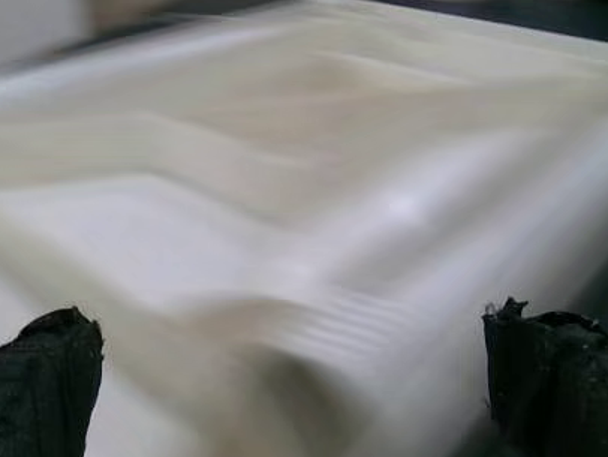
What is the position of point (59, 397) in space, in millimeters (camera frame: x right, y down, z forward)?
(-34, 23, 80)

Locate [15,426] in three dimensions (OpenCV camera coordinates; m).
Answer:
(-0.032, 0.022, 0.064)

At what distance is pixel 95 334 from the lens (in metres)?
0.10

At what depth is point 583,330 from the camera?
89mm

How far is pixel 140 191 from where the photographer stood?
0.887 feet

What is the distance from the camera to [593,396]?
7.7 cm

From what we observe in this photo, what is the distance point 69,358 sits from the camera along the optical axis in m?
0.08

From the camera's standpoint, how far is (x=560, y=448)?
84mm

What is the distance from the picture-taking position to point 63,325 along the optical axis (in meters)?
0.09

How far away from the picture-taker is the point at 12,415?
0.06 metres

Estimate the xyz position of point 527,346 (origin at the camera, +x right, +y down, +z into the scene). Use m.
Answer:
(0.033, 0.018, 0.092)

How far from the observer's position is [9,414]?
6.4cm
